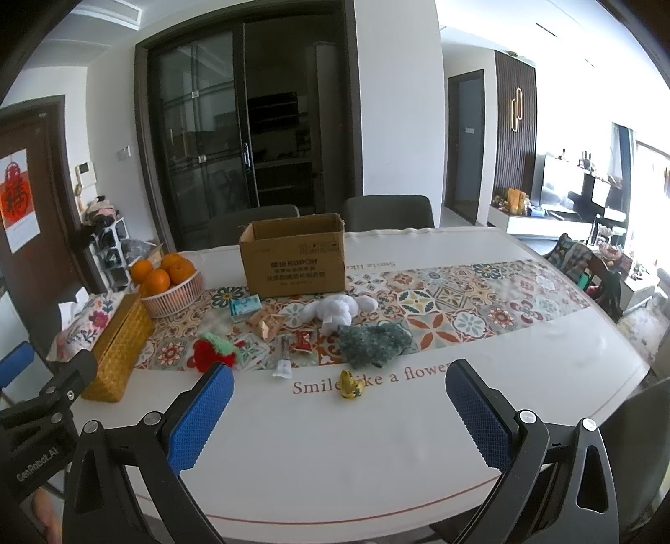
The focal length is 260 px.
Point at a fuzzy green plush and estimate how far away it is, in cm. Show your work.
Location: (364, 346)
Endpoints: (339, 348), (411, 343)
Apparent span = sqrt((411 - 339)**2 + (348 - 343)**2) = 72 px
True span ~ 12.8 cm
Distance = focal length * true span / apparent span = 260 * 12.8 / 72 = 46.2 cm
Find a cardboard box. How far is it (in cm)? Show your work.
Location: (292, 255)
Endpoints: (242, 259), (343, 252)
Apparent span = sqrt((343 - 242)**2 + (259 - 252)**2) = 101 px
True span ~ 22.8 cm
Distance = focal length * true span / apparent span = 260 * 22.8 / 101 = 58.7 cm
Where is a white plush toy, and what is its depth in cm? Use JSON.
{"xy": [336, 310], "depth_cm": 47.4}
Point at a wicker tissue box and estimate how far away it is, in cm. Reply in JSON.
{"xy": [119, 344], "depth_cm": 38.5}
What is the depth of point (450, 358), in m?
0.430
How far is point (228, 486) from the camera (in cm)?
25.2
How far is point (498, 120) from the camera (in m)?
1.992
